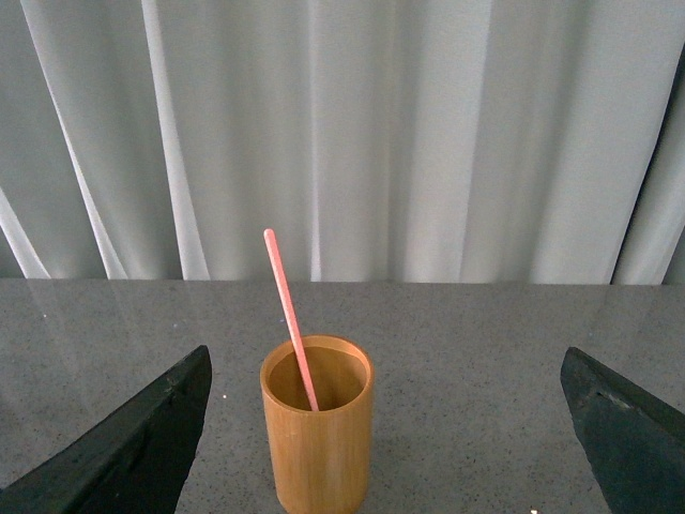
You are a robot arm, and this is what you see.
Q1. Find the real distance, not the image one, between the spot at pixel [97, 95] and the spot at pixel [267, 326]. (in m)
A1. That's roughly 0.360 metres.

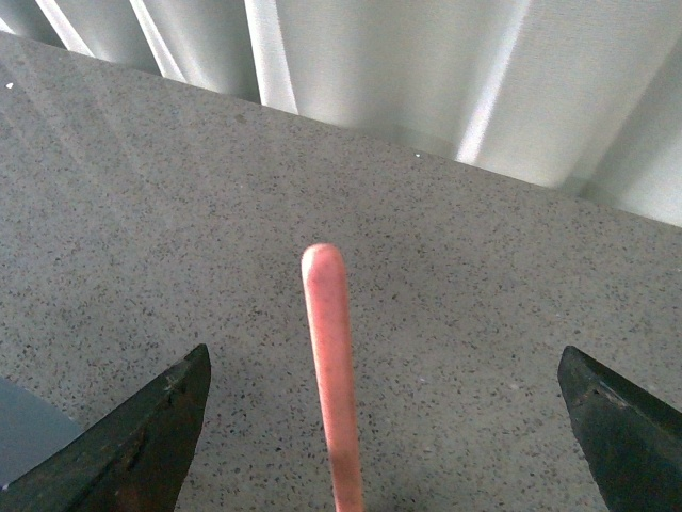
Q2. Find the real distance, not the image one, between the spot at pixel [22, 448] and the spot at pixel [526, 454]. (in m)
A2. That's roughly 0.250 metres.

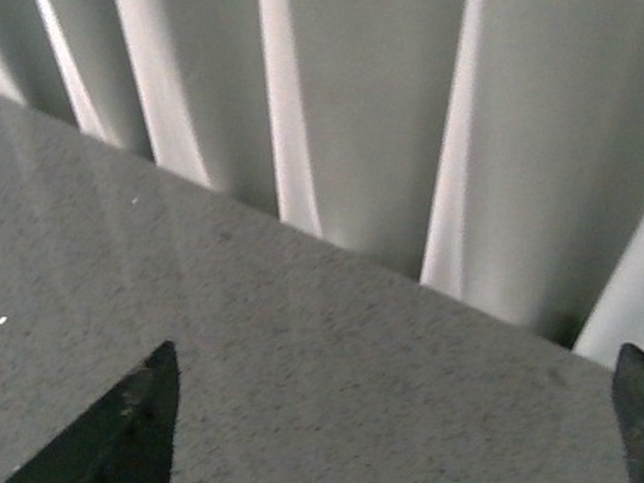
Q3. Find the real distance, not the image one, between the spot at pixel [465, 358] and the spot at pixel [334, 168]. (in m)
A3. That's roughly 0.165 metres.

